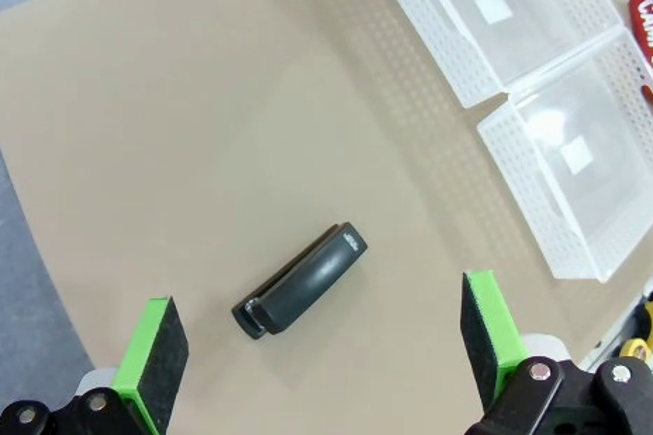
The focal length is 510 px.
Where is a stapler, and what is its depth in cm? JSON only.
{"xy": [301, 282], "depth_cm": 37.8}
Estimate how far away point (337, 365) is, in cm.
41.2
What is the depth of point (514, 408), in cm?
7.7
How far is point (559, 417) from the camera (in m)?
0.083
